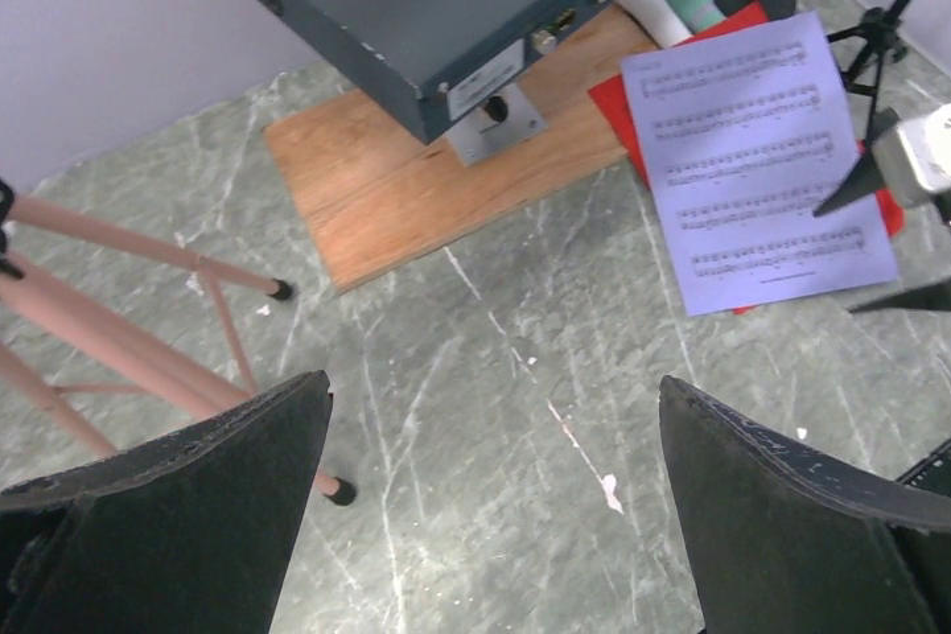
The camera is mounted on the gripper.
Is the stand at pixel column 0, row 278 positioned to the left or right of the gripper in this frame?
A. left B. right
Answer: A
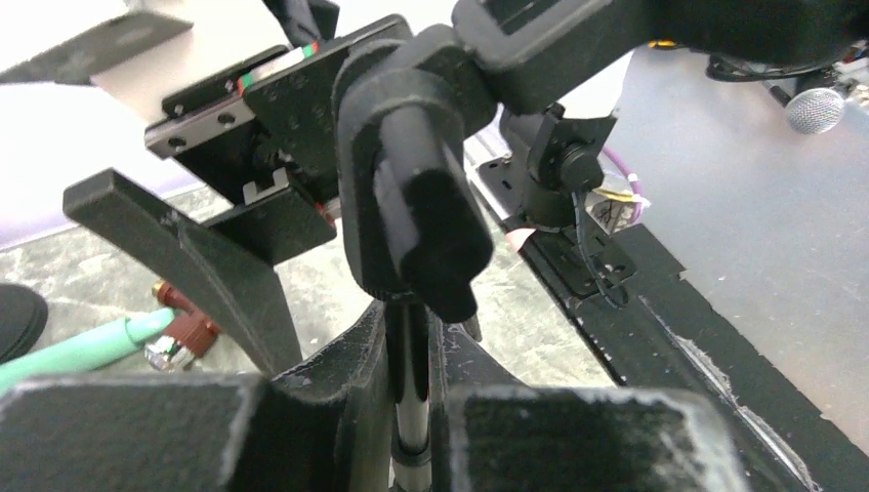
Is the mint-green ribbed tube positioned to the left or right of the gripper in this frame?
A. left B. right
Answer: A
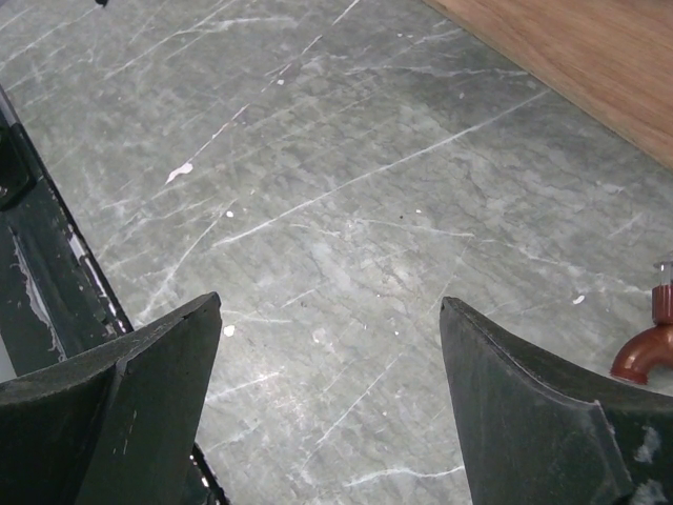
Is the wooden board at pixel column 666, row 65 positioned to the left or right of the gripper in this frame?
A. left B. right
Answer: B
